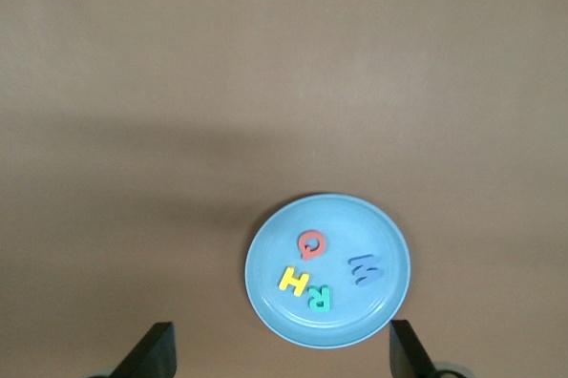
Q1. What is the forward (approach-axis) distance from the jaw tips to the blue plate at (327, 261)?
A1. 28.6 centimeters

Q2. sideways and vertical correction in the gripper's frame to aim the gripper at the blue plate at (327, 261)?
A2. right by 3.8 centimeters / down by 5.9 centimeters

